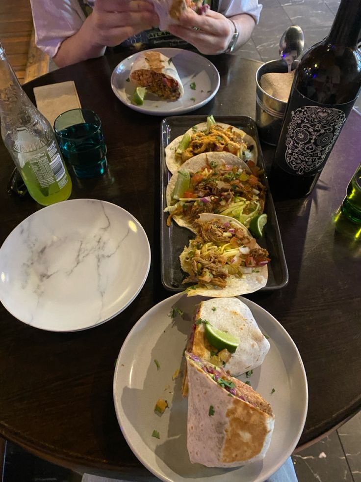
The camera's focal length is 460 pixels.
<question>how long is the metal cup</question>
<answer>5.3 in.</answer>
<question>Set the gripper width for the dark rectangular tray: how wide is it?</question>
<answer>6.6 in.</answer>
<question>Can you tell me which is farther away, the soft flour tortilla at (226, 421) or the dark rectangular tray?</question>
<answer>The dark rectangular tray.</answer>
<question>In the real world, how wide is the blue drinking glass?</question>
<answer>2.8 in.</answer>
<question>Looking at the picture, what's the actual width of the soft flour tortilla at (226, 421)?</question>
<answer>3.7 in.</answer>
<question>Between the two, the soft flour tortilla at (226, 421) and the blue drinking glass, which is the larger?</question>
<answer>The soft flour tortilla.</answer>
